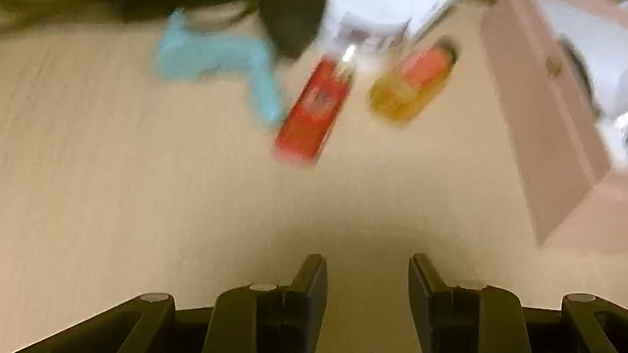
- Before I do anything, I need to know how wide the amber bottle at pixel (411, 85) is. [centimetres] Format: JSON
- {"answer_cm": 3.1}
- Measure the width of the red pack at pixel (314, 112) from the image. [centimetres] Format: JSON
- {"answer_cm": 2.4}
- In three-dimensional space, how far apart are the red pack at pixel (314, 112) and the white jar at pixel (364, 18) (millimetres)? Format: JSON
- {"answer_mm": 68}
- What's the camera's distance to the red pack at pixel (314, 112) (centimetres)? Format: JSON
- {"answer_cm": 26.2}
